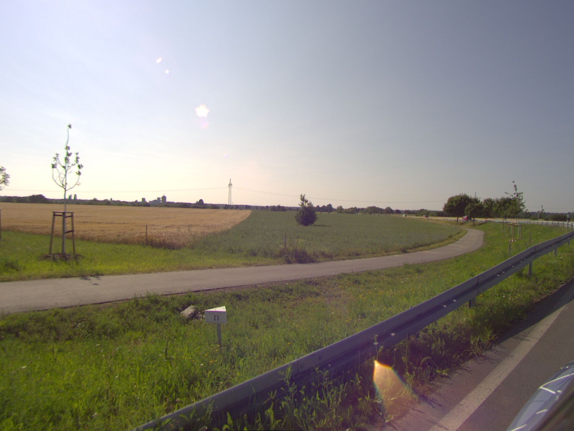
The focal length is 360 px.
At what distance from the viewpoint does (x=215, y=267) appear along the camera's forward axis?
12815 mm

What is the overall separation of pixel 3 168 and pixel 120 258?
1198 cm

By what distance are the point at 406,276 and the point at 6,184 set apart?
22148 mm

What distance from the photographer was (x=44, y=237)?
844 inches

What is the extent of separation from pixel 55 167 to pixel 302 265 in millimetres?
10362

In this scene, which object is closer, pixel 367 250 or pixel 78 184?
pixel 78 184

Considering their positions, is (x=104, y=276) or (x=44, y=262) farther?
(x=44, y=262)

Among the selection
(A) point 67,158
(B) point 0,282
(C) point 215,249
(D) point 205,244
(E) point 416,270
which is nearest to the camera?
(B) point 0,282

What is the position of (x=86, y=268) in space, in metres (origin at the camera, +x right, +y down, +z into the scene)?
(-6.32, 1.60, 10.89)

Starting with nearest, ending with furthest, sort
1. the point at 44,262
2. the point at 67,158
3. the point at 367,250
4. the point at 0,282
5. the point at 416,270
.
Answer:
the point at 0,282 < the point at 44,262 < the point at 67,158 < the point at 416,270 < the point at 367,250

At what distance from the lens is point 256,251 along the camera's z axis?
18.0 m

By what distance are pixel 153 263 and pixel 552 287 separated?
37.8 ft

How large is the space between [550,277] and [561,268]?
1.37 meters

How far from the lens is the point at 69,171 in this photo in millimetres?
13811

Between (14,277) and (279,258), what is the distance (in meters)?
10.3

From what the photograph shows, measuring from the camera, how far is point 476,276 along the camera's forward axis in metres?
8.35

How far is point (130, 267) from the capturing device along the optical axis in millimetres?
11560

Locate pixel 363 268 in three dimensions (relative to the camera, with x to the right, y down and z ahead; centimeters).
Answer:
(313, 211, 1484)

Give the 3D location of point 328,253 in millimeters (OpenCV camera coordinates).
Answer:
(2298, 1994, 19939)

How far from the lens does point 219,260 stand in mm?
14628

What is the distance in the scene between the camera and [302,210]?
250 feet

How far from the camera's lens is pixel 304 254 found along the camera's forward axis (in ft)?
57.4

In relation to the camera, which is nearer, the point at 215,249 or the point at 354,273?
the point at 354,273
